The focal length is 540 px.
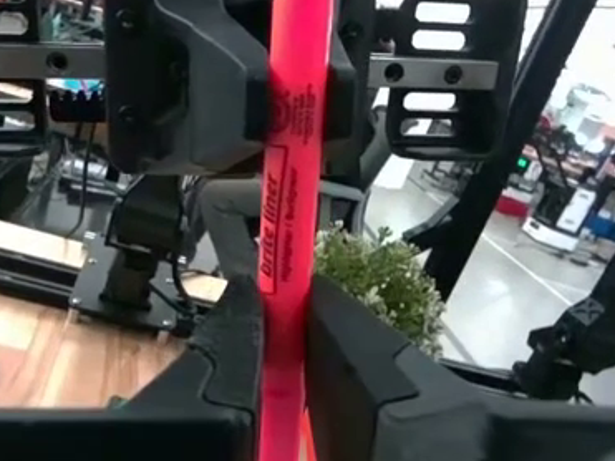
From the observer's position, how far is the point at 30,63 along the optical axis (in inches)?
6.09

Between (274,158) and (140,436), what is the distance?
68 mm

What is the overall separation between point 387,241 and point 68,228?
2179 millimetres

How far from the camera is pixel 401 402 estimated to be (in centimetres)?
6.4

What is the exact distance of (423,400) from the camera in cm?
6.3

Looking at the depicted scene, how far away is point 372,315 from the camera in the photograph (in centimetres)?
8.8

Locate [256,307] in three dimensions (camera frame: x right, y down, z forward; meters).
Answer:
(-0.009, 0.013, 0.090)

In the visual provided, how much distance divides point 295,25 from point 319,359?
0.056 metres

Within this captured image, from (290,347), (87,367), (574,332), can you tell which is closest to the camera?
(290,347)

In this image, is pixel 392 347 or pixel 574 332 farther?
pixel 574 332

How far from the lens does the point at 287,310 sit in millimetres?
99

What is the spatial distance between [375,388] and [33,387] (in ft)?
1.658

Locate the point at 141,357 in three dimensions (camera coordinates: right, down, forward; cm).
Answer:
(-18.5, 14.2, 58.5)

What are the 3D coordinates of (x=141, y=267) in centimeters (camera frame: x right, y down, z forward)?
(-19.6, 4.4, 61.5)

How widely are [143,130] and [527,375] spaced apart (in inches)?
31.56

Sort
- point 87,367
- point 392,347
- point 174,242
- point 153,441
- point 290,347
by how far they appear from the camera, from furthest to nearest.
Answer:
1. point 174,242
2. point 87,367
3. point 290,347
4. point 392,347
5. point 153,441

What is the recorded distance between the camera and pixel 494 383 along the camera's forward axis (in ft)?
2.705

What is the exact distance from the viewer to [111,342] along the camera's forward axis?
0.587 meters

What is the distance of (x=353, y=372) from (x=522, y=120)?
2.026ft

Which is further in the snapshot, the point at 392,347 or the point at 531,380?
the point at 531,380

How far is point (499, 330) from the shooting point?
3602 mm

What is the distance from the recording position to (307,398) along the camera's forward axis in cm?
10.0

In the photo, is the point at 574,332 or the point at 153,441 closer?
the point at 153,441
